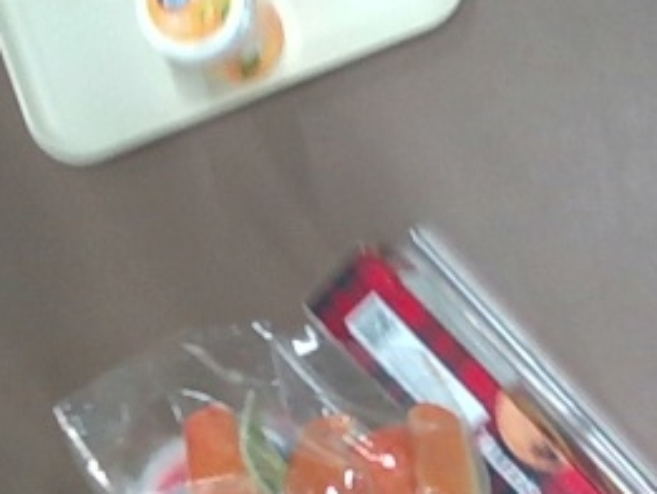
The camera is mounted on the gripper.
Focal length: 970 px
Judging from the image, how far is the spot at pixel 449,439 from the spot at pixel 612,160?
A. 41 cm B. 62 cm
A
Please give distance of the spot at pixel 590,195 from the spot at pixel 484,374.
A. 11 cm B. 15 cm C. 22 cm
B
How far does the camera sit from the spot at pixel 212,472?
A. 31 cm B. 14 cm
B
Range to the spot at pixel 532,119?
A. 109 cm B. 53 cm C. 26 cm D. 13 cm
B
